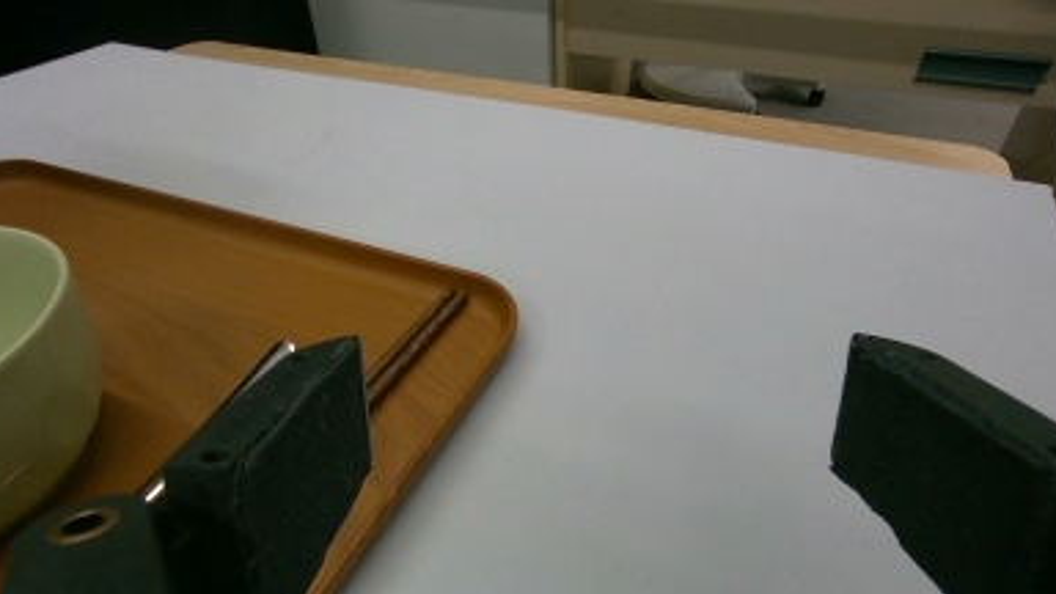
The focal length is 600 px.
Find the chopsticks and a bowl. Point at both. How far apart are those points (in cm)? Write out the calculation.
Chopsticks: at (419, 336), depth ≈ 24.5 cm
Bowl: at (12, 400), depth ≈ 15.8 cm
Offset in the image plane ≈ 9.1 cm
Depth offset = 24.5 − 15.8 = 8.7 cm
Straight-line distance = √(offset in the image plane² + depth offset²) = √(9.1² + 8.7²) = 12.6 cm
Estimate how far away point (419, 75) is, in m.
0.56
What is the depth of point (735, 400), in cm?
22.5
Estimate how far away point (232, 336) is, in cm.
25.3
